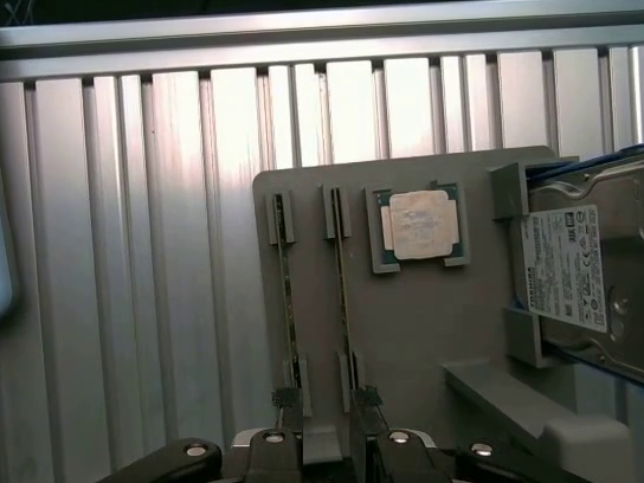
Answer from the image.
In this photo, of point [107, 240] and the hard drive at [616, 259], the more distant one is point [107, 240].
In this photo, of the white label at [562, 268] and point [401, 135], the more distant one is point [401, 135].
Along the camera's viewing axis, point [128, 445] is 30.7 centimeters out.
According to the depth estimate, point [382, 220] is 30.5 centimeters from the camera.
